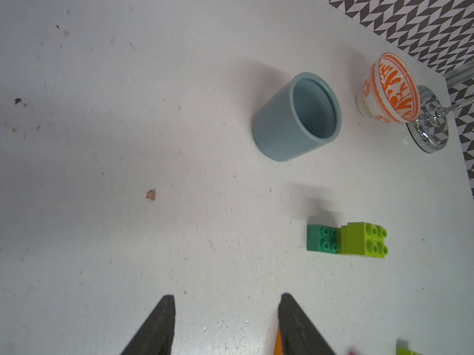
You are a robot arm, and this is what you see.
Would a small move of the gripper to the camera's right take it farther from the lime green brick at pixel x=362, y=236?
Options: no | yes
no

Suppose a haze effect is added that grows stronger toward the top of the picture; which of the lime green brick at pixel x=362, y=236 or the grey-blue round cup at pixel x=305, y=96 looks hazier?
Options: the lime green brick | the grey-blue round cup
the grey-blue round cup

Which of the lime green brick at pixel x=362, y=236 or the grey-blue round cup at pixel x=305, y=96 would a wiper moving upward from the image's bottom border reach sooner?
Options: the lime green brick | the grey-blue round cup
the lime green brick

